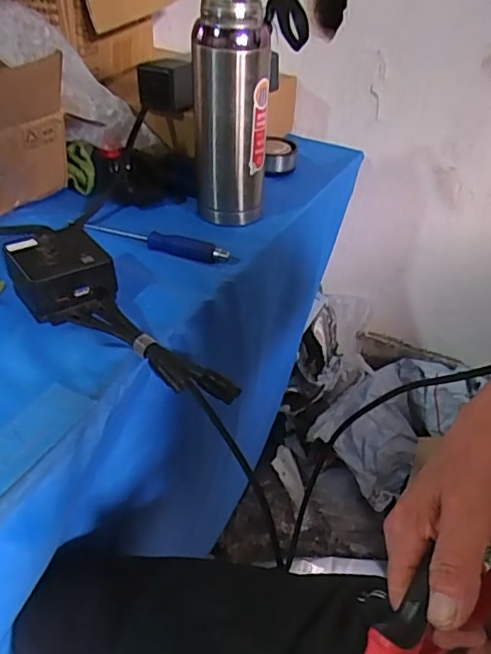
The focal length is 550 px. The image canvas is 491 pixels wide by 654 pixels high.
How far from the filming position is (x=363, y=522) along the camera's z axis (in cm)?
94.9

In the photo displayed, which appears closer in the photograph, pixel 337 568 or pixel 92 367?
pixel 92 367

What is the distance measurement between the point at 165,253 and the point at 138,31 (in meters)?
0.430

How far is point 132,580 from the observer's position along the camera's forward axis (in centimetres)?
45.9

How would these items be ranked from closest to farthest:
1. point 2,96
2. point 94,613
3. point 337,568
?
point 94,613
point 2,96
point 337,568

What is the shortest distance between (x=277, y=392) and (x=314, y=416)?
28.5 centimetres

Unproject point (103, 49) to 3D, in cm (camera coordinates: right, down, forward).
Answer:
(-18.5, -36.4, 76.9)

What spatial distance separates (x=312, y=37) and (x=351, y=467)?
27.02 inches

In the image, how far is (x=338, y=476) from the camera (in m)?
0.964

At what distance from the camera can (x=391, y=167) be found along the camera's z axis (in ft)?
2.836

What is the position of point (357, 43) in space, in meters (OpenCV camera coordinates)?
(0.159, -0.395, 0.791)

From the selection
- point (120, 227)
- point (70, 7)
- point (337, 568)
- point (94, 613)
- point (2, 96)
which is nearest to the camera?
point (94, 613)

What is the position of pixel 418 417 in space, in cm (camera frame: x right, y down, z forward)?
(32.1, 16.9, 99.3)

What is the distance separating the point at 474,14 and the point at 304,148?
278mm

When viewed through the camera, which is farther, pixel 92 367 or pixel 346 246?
pixel 346 246

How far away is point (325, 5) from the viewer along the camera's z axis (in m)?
0.803

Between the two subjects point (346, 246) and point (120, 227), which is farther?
point (346, 246)

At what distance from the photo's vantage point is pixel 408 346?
1.024 meters

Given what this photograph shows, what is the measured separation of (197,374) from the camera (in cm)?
45.4

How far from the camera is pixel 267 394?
755mm

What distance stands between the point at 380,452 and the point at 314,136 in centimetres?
54.6

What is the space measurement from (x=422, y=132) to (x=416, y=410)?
1.561 feet

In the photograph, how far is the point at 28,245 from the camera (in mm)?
510
